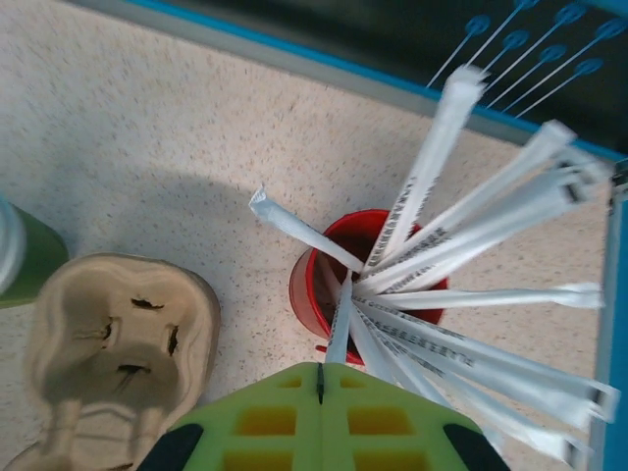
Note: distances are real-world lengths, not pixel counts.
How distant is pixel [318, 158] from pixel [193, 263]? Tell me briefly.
About 15.3 cm, straight-line.
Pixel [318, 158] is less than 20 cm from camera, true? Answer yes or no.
No.
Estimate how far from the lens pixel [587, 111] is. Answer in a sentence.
Pixel [587, 111] sits about 39.7 cm away.
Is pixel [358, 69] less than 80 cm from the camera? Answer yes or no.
Yes.
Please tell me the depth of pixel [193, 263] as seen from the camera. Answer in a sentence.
The depth is 33.9 cm.
